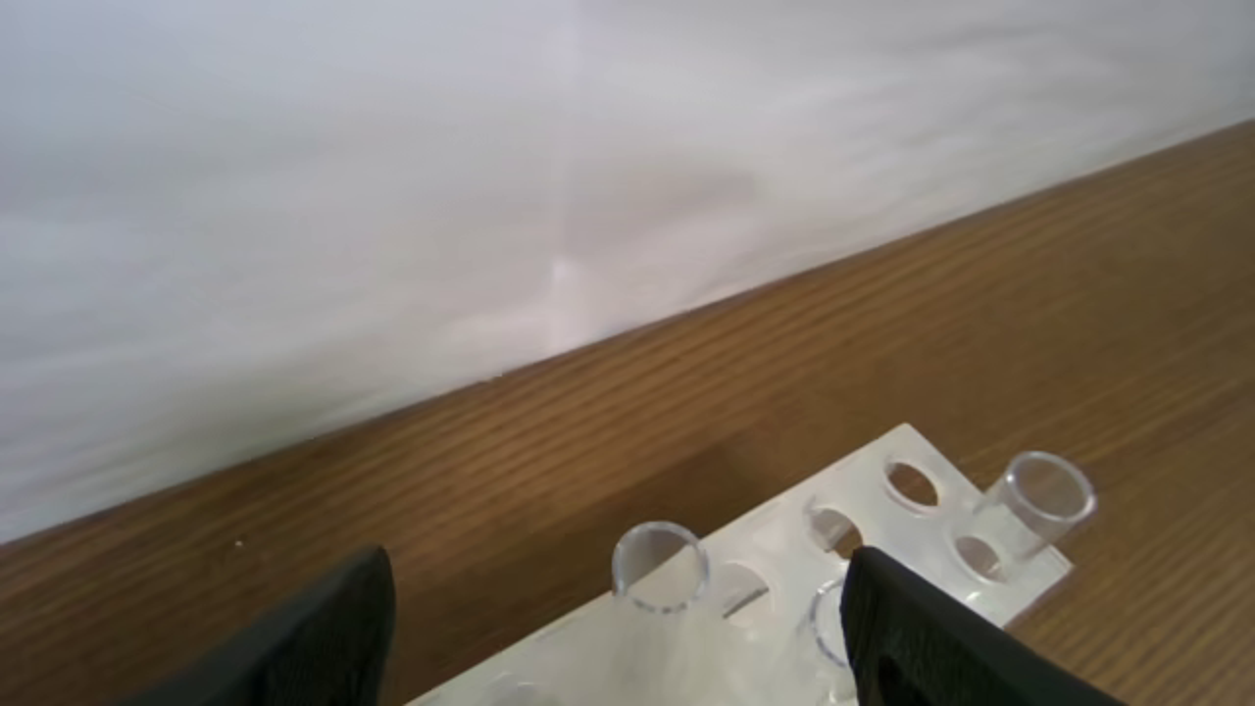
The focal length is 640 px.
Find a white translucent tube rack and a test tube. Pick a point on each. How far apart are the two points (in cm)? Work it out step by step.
White translucent tube rack: pixel (773, 557), depth ~ 15.1 cm
Test tube: pixel (1040, 501), depth ~ 14.2 cm
Offset across the image ~ 6.0 cm
Depth offset = 15.1 - 14.2 = 0.9 cm
Distance = sqrt(offset across the image**2 + depth offset**2) = sqrt(6.0**2 + 0.9**2) = 6.1 cm
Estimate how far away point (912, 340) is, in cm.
34.4
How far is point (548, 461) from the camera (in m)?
0.27
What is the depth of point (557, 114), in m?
0.22
